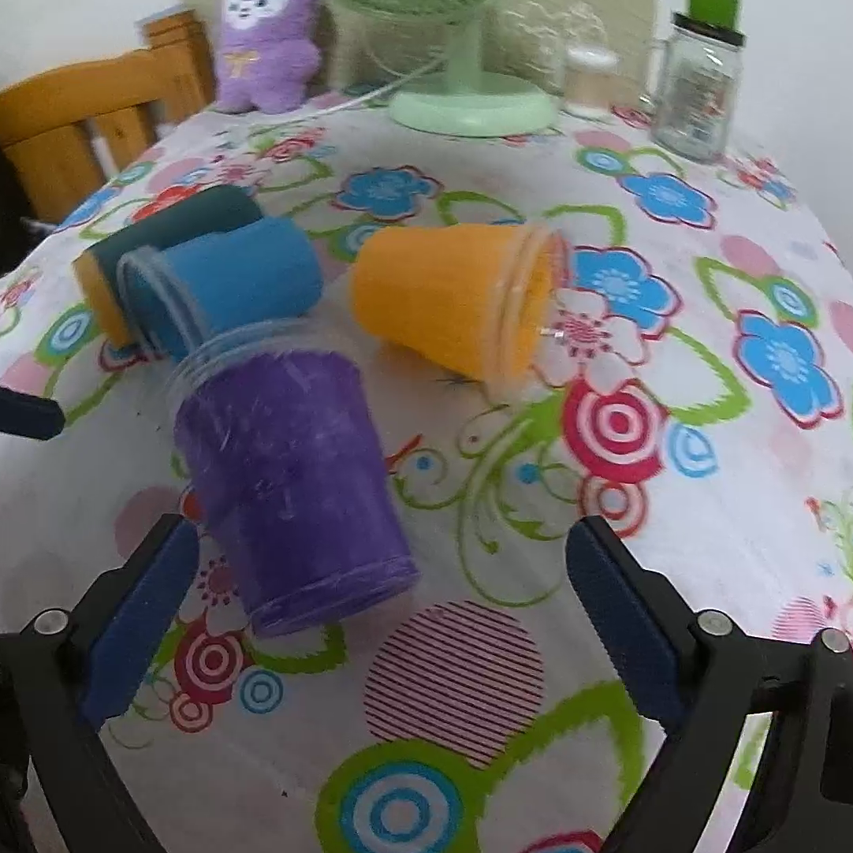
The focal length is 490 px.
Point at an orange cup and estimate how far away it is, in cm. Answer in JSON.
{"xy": [462, 293], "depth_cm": 17.0}
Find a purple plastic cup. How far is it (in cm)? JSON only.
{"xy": [277, 439], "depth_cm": 12.8}
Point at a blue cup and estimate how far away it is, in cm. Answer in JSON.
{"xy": [217, 282], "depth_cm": 18.6}
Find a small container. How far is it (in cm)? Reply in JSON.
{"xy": [589, 65], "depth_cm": 37.6}
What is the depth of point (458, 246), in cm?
17.9
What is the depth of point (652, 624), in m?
0.070
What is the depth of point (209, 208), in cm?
24.4
